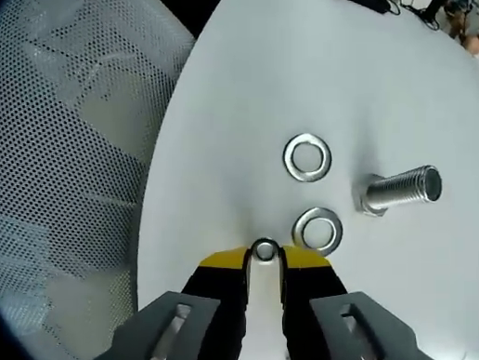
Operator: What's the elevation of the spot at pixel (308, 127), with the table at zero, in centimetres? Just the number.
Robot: 0.0
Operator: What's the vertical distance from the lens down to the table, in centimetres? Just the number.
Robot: 13.7
